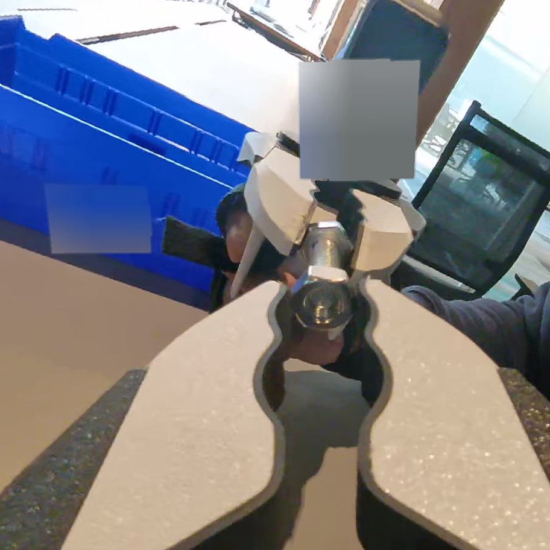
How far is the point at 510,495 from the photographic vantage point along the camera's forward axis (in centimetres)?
6.3

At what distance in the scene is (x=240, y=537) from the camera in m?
0.065

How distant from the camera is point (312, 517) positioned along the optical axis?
28.2 cm

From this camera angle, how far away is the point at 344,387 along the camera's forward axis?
1.348 feet

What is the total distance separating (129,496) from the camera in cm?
6.8

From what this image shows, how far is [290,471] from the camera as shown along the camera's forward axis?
30.6 cm
